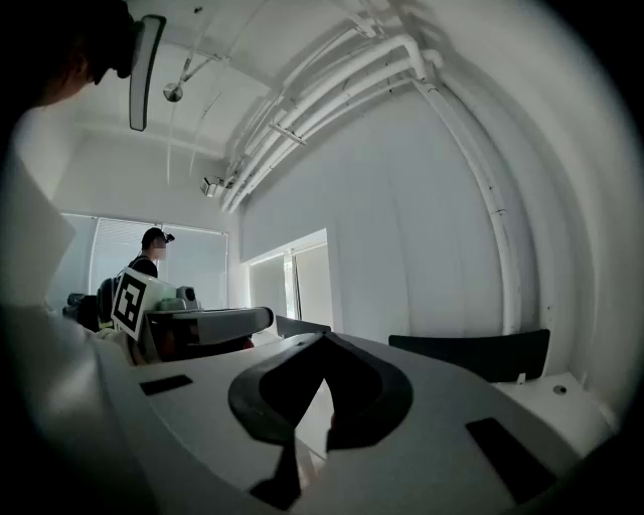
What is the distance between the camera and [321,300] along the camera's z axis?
149.4cm

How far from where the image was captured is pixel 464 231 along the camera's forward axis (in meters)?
0.642

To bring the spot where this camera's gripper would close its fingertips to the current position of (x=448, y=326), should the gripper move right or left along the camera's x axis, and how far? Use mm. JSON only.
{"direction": "right", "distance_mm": 684}

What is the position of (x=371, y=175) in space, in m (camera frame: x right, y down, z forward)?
(0.363, -0.632, 1.044)

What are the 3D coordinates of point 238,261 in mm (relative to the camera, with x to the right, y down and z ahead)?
(-1628, 51, 2679)

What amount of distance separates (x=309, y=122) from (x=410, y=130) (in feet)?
3.105

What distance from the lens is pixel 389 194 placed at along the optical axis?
0.946 metres

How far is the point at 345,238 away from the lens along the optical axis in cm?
115.8

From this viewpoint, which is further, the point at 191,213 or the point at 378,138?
the point at 191,213

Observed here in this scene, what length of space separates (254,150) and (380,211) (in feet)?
6.205

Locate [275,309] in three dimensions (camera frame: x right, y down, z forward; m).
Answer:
(-0.686, 0.715, 2.013)

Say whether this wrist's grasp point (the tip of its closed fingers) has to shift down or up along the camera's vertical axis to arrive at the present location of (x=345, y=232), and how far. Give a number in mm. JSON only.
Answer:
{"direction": "up", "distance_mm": 252}

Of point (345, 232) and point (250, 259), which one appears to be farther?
point (250, 259)

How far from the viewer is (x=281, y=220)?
1799mm

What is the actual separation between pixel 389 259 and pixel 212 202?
326.1 cm

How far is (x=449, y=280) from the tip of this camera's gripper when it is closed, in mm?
897

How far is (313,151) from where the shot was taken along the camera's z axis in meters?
1.540

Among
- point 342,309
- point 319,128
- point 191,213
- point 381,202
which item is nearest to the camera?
point 381,202

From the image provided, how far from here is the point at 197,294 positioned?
2.129 metres

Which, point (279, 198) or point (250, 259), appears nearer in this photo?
point (279, 198)

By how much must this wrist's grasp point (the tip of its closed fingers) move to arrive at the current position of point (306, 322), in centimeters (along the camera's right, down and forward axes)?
(-14.5, 49.6, 113.1)

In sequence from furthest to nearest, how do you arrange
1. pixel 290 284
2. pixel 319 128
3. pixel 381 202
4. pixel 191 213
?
pixel 191 213 > pixel 290 284 > pixel 319 128 > pixel 381 202

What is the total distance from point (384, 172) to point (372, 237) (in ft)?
1.629

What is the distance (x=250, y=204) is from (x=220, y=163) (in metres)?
1.399

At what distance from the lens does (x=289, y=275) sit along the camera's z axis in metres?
1.863

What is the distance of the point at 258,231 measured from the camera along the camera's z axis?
224.3 cm

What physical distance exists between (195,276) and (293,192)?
7.247 ft
